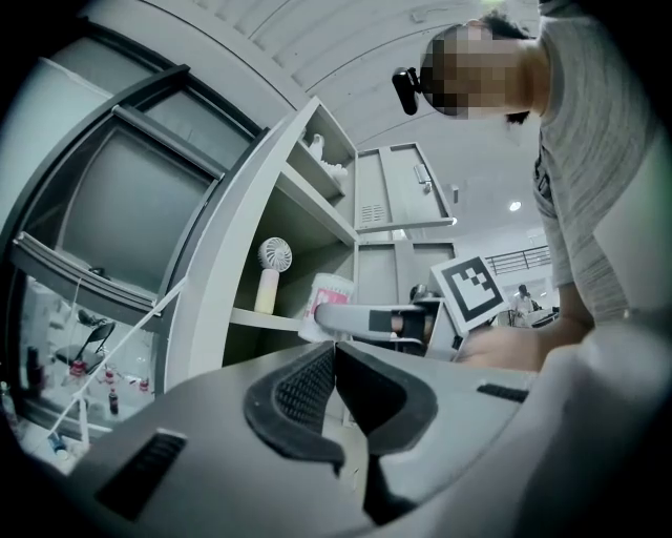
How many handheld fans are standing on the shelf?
There is one handheld fan on the shelf.
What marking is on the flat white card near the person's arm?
A black-and-white blocky marker pattern
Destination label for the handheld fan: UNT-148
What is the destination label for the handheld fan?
The destination label for the handheld fan is UNT-148.
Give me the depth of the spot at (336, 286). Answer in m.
0.178 metres
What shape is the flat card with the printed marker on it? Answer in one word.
Square
